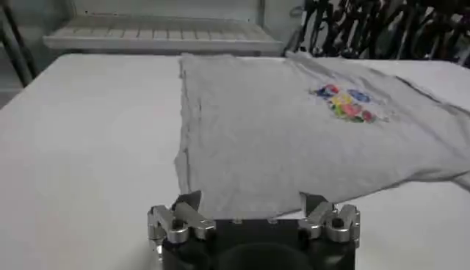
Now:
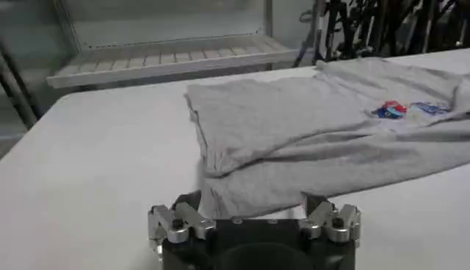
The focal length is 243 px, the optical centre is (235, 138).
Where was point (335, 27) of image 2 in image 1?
[321, 26]
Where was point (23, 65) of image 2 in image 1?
[21, 21]
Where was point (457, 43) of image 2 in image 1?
[426, 55]
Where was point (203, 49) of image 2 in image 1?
[195, 29]
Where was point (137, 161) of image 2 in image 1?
[126, 112]
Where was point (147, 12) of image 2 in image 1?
out of view
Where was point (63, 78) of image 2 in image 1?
[59, 39]
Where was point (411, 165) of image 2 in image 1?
[328, 137]
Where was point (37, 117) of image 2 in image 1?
[33, 75]
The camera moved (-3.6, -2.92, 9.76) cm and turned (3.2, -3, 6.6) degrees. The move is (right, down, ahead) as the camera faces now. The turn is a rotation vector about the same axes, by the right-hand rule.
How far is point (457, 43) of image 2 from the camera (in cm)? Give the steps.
Same point in image 1: (426, 55)
Lens distortion: small
With the camera's turn undone = (426, 55) rotated by (-3.2, 3, -6.6) degrees = (433, 44)
Parallax in x = 433 − 457 = -24 px
Pixels from centre = 433 − 235 = 198 px
Depth = (focal length × move right − pixels from centre × move ahead) ÷ parallax = (243 × (-3.6) − 198 × 9.76) ÷ (-24) = (-874.8 − 1932.48) ÷ (-24) = -2807.28 ÷ (-24) = 117.0 cm
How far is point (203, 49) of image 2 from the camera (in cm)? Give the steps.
Same point in image 1: (195, 29)
Lens distortion: small
With the camera's turn undone = (195, 29) rotated by (-3.2, 3, -6.6) degrees = (198, 50)
Parallax in x = 198 − 203 = -5 px, too small to triangulate
Estimated depth ≈ 105.0 cm
